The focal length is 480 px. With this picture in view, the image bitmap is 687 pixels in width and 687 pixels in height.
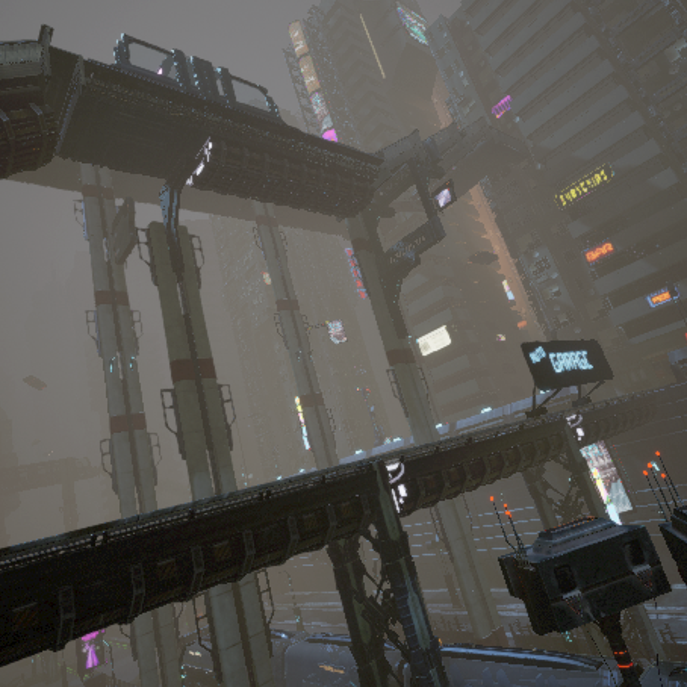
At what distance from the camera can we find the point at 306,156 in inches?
1069

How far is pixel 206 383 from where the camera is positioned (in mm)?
24136

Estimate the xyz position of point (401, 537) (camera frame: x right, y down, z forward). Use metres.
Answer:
(1.80, 6.09, 15.71)

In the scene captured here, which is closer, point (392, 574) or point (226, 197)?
point (392, 574)

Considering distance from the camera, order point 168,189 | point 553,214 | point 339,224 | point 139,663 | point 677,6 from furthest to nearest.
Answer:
1. point 339,224
2. point 553,214
3. point 677,6
4. point 139,663
5. point 168,189

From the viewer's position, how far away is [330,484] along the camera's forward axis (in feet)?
45.7

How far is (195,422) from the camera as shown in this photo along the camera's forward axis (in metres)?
23.0

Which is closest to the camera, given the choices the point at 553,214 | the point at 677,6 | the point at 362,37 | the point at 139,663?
the point at 139,663

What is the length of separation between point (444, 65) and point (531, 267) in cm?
2785

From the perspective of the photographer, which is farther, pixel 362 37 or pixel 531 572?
pixel 362 37

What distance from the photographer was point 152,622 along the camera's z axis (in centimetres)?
2819

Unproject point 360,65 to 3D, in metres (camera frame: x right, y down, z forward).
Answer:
(2.52, -41.94, 71.06)

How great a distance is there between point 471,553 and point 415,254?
1971cm

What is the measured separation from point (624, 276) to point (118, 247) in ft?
137

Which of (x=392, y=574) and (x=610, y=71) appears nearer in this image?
(x=392, y=574)

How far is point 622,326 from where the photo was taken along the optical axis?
44.0 m

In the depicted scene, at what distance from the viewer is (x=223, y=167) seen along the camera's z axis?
2423cm

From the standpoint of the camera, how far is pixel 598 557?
33.1 ft

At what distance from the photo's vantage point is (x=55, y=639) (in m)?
9.29

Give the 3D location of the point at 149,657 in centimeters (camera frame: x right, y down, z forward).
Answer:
(-1093, 1748, 2754)

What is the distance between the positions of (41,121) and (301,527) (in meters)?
18.1

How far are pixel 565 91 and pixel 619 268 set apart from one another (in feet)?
59.2

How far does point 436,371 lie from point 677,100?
116 feet
